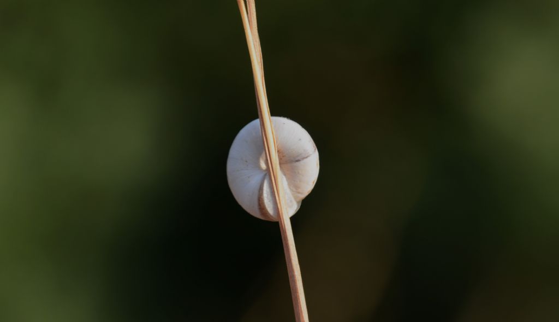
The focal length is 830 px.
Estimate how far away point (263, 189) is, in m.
0.105
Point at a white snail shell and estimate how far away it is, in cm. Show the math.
Position in the image: (258, 176)
Opposite edges: (242, 207), (302, 128)
Apparent span = √((302 - 242)² + (207 - 128)²) = 99 px
Real span ≈ 1.3 cm
Distance from the camera = focal length × real span / apparent span = 830 × 1.3 / 99 = 10.9 cm
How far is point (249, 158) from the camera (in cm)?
10.8
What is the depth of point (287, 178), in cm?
11.0
